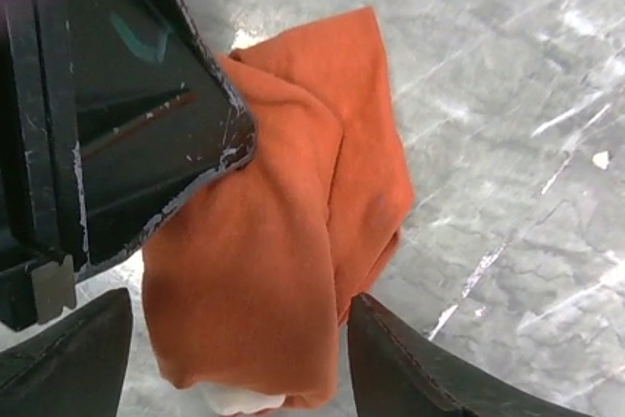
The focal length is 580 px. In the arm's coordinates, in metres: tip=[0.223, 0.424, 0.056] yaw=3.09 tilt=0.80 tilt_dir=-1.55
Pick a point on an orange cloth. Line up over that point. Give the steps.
Orange cloth: pixel (256, 270)
Going straight down, the gripper lands at: (239, 300)
Error right in the picture ≈ 0.004 m
Error up in the picture ≈ 0.008 m
Picture right, in the arm's axes = (cos(yaw), sin(yaw)) = (cos(3.09), sin(3.09)) = (-0.999, 0.052)
Picture up, in the arm's axes = (-sin(yaw), cos(yaw)) = (-0.052, -0.999)
Move = error right × picture right + error up × picture up = 0.004 × (-0.999, 0.052) + 0.008 × (-0.052, -0.999) = (-0.004, -0.008) m
Goal = tip + move = (0.223, 0.424) + (-0.004, -0.008) = (0.219, 0.416) m
Length of the move = √((-0.004)² + (-0.008)²) = 0.009 m
Already lined up (within 0.02 m)? 0.009 < 0.02, so yes
